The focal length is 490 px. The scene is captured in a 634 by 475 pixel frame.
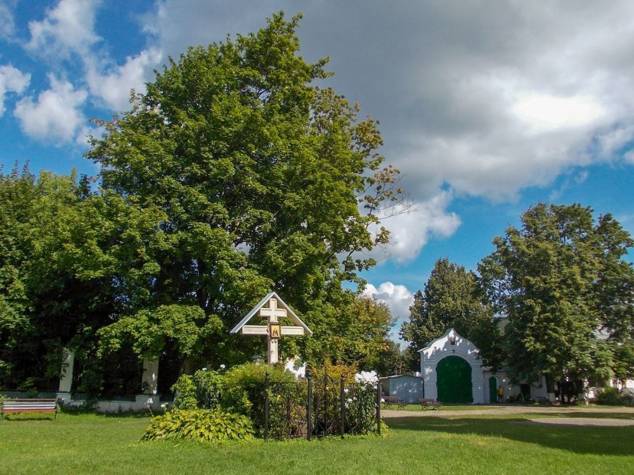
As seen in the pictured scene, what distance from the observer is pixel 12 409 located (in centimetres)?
1403

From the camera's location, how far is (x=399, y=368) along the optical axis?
4850 centimetres

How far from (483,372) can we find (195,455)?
28.1 metres

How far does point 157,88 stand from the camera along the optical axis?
18.6 meters

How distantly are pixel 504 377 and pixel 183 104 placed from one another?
2688 cm

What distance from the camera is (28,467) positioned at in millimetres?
6694

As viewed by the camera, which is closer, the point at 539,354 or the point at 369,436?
the point at 369,436

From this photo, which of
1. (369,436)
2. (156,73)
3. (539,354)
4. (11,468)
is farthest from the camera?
(539,354)

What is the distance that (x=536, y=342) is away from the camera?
28254 millimetres

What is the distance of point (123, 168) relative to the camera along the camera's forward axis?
1734 cm

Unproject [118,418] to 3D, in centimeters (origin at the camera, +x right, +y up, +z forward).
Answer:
(-643, -589, 1569)

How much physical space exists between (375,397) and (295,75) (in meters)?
13.2

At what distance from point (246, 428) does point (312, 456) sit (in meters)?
2.02

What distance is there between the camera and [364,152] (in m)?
22.1

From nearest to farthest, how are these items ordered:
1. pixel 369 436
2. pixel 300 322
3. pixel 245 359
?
pixel 369 436 < pixel 300 322 < pixel 245 359

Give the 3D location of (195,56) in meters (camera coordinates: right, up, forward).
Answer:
(-4.61, 6.90, 18.42)

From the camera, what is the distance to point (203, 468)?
687cm

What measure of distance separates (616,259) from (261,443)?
1132 inches

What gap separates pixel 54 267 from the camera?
16.2 metres

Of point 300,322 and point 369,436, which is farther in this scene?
point 300,322

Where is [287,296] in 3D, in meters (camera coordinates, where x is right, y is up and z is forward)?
(-1.01, -2.01, 16.65)

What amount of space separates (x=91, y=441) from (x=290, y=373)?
4.10m
